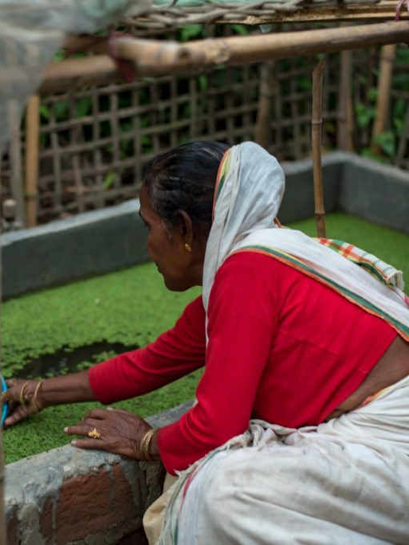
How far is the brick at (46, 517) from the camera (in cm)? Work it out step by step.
Edges: (48, 495), (47, 544)
Real size ≈ 13.7 cm
Size in the image = √((48 - 47)² + (544 - 495)²) = 49 px
Focal length ≈ 950 px
Depth = focal length × real size / size in the image = 950 × 13.7 / 49 = 265.6 cm
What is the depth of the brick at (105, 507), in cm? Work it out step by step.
Edges: (57, 505), (146, 505)
Real size ≈ 25.7 cm
Size in the image = 146 - 57 = 89 px
Depth = focal length × real size / size in the image = 950 × 25.7 / 89 = 274.3 cm
